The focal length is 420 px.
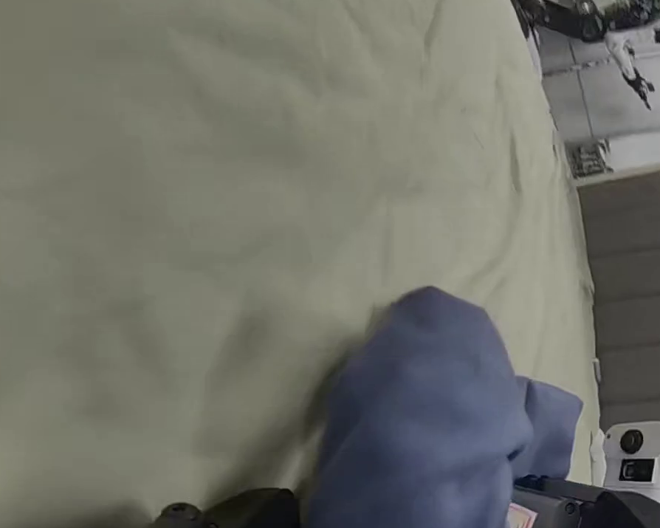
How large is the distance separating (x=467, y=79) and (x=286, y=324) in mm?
281

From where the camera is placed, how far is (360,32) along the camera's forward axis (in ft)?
0.56

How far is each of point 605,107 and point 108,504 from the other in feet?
11.54

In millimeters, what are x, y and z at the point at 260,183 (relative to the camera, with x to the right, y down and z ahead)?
(-20, -22, 115)

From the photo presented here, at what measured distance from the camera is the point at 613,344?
38.97 inches

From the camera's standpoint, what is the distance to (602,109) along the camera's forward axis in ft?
8.56

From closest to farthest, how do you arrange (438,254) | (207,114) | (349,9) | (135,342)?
(135,342) < (207,114) < (349,9) < (438,254)

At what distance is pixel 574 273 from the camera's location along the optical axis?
0.77 m

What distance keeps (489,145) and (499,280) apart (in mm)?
125

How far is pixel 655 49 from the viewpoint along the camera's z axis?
2554 millimetres

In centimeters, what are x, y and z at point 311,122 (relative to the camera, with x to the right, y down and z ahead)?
(-0.8, -4.7, 13.7)

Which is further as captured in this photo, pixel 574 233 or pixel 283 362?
pixel 574 233

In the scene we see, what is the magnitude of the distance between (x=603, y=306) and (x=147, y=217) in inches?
51.21

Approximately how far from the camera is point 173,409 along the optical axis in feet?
0.27

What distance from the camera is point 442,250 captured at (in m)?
0.21

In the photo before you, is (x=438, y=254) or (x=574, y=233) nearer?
(x=438, y=254)

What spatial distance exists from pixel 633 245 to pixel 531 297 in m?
1.04

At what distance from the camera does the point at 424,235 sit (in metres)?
0.19

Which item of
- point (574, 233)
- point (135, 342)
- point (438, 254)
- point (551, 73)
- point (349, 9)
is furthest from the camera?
point (551, 73)

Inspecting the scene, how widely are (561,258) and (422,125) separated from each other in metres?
0.53

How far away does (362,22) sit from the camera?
17.5cm

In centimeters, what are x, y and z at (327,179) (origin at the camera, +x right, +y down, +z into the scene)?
(-0.2, -2.8, 13.9)

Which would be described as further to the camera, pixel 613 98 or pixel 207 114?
pixel 613 98
